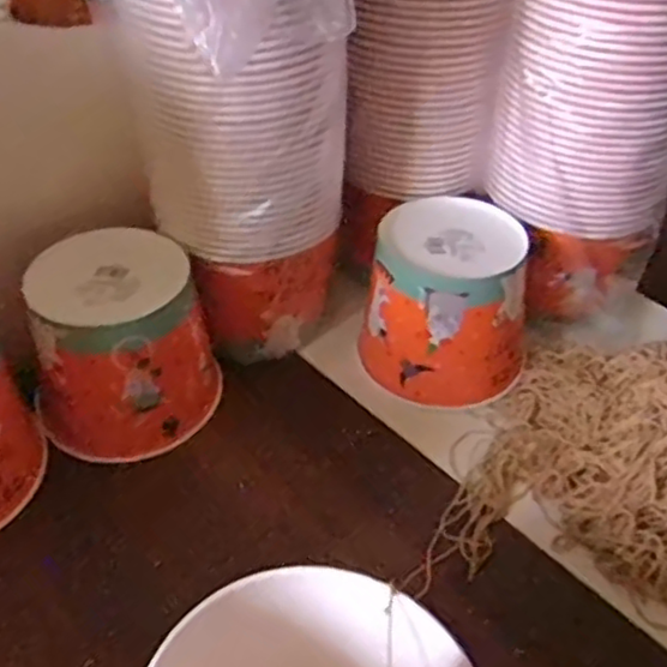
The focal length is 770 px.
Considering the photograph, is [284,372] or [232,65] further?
[284,372]

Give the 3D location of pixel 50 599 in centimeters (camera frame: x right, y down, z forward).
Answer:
(-21.7, 20.3, 60.5)

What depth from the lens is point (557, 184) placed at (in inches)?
26.55

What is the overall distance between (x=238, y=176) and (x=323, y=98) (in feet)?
0.291

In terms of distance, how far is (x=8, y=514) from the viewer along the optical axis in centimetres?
60.5

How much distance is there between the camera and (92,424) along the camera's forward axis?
0.633 m

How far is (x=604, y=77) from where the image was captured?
605mm

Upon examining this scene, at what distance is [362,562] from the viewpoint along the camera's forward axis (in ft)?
2.047

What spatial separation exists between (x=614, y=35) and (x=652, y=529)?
0.377 m

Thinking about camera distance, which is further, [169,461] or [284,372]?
[284,372]

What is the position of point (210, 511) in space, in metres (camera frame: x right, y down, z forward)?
(-0.105, 0.151, 0.667)

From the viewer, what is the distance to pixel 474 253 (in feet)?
2.209

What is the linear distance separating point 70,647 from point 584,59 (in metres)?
0.603

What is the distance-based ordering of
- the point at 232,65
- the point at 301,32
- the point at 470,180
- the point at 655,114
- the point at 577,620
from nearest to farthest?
the point at 232,65
the point at 301,32
the point at 577,620
the point at 655,114
the point at 470,180

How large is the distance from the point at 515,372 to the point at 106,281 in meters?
0.372

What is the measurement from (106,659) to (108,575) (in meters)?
0.060

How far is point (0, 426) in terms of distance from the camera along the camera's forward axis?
583 millimetres

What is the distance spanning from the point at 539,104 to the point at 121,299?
0.383 metres

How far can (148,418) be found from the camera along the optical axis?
25.07 inches

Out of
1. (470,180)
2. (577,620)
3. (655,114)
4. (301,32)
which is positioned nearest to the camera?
(301,32)

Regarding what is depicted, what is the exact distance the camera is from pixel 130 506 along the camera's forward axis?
650mm

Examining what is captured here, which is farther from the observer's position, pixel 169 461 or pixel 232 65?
pixel 169 461

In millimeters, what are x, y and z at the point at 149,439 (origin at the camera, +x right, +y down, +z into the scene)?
(-152, 87, 644)
